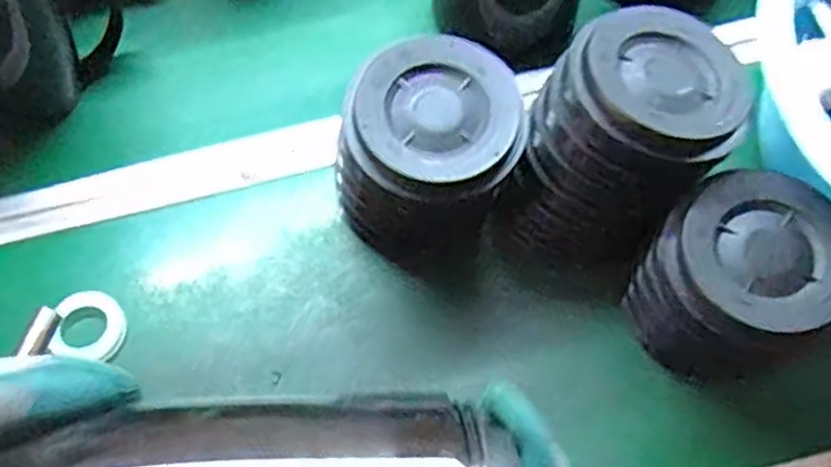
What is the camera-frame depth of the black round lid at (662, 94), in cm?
49.5
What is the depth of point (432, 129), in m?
0.51
